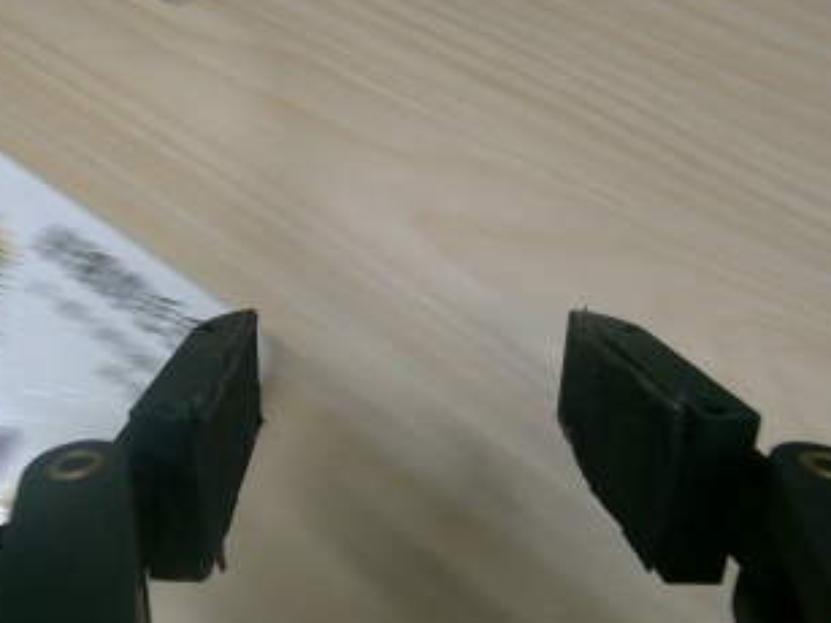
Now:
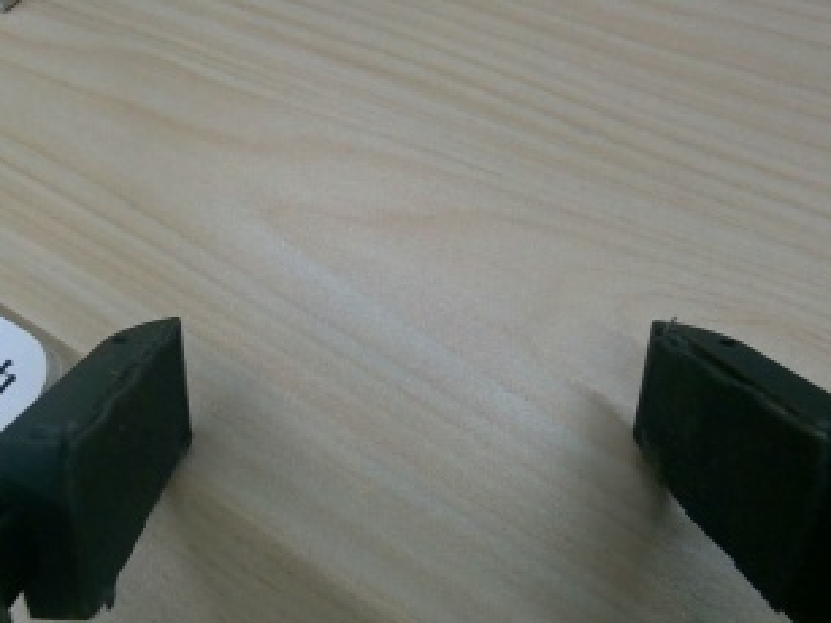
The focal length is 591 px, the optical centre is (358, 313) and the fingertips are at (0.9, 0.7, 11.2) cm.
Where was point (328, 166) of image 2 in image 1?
[468, 179]
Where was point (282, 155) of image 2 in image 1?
[429, 166]
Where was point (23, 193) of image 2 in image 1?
[203, 184]
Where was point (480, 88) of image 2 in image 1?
[599, 113]
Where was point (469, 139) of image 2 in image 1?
[588, 163]
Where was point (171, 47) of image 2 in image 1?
[326, 51]
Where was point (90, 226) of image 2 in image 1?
[266, 220]
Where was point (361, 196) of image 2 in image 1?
[495, 210]
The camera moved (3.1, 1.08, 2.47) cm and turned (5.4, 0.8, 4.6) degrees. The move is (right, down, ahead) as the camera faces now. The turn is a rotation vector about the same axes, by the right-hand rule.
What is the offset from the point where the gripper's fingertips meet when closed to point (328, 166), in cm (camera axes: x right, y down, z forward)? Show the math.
Match in image 1: (468, 179)
Lens distortion: small
With the camera's turn undone = (468, 179) rotated by (-5.4, -0.8, -4.6) degrees = (449, 229)
Parallax in x = 449 − 328 = 121 px
Pixels from centre = 449 − 358 = 91 px
Depth = (focal length × move right − pixels from centre × move ahead) ÷ parallax = (591 × 3.1 − 91 × 2.47) ÷ 121 = (1832.1 − 224.77) ÷ 121 = 1607.33 ÷ 121 = 13.3 cm
Right of the camera = (x − centre x) × depth ÷ focal length = (328 − 358) × 13.3 ÷ 591 = -0.7 cm
Down from the camera = (y − centre y) × depth ÷ focal length = (166 − 313) × 13.3 ÷ 591 = -3.3 cm
Offset = (right, down, depth) − fingertips = (-0.7, -3.3, 13.3) − (0.9, 0.7, 11.2) = (-1.6, -4.0, 2.1) cm
Would the fingertips close on that exact spot? no
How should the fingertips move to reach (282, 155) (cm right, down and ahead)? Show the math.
Match in image 1: (429, 166)
Lens distortion: small
With the camera's turn undone = (429, 166) rotated by (-5.4, -0.8, -4.6) degrees = (410, 219)
Parallax in x = 410 − 282 = 128 px
Pixels from centre = 410 − 358 = 52 px
Depth = (focal length × move right − pixels from centre × move ahead) ÷ parallax = (591 × 3.1 − 52 × 2.47) ÷ 128 = (1832.1 − 128.44) ÷ 128 = 1703.66 ÷ 128 = 13.3 cm
Right of the camera = (x − centre x) × depth ÷ focal length = (282 − 358) × 13.3 ÷ 591 = -1.7 cm
Down from the camera = (y − centre y) × depth ÷ focal length = (155 − 313) × 13.3 ÷ 591 = -3.6 cm
Offset = (right, down, depth) − fingertips = (-1.7, -3.6, 13.3) − (0.9, 0.7, 11.2) = (-2.6, -4.3, 2.1) cm
Would the fingertips close on that exact spot? no
